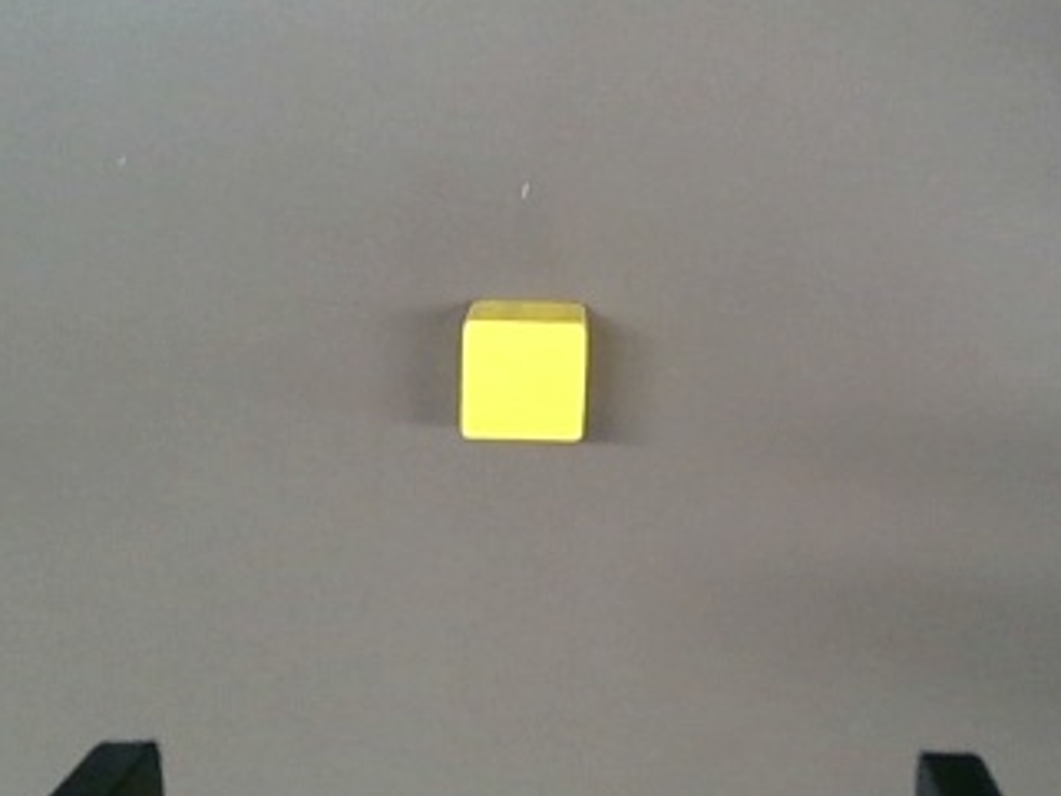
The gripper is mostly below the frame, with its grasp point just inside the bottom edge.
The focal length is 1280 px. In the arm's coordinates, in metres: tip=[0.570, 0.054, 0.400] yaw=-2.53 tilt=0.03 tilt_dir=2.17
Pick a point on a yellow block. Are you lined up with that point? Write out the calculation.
Yellow block: pixel (530, 348)
Spot straight below the gripper: (603, 320)
Offset right in the image ≈ -0.029 m
Offset up in the image ≈ -0.004 m
Image right, in the arm's axes = (cos(yaw), sin(yaw)) = (cos(-2.53), sin(-2.53)) = (-0.819, -0.574)
Image up, in the arm's axes = (-sin(yaw), cos(yaw)) = (0.574, -0.819)
Move = offset right × image right + offset up × image up = -0.029 × (-0.819, -0.574) + (-0.004) × (0.574, -0.819) = (0.021, 0.020) m
Goal = tip + move = (0.570, 0.054) + (0.021, 0.020) = (0.591, 0.074) m
Distance to move = √(0.021² + 0.020²) = 0.029 m
Lined up (within 0.02 m)? 0.029 ≥ 0.02, so no
